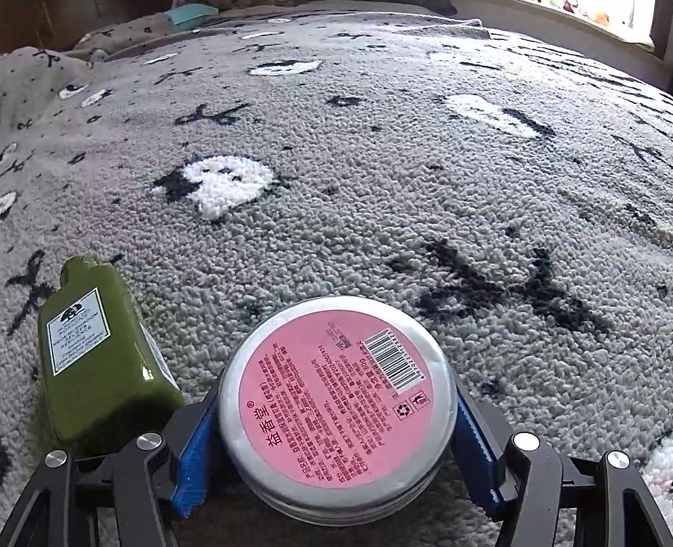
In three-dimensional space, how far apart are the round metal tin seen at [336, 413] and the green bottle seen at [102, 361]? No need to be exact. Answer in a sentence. My estimate is 8 centimeters.
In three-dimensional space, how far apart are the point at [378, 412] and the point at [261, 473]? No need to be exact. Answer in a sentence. My estimate is 3 centimeters.
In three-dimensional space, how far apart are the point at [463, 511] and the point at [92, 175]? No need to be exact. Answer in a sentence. My estimate is 34 centimeters.
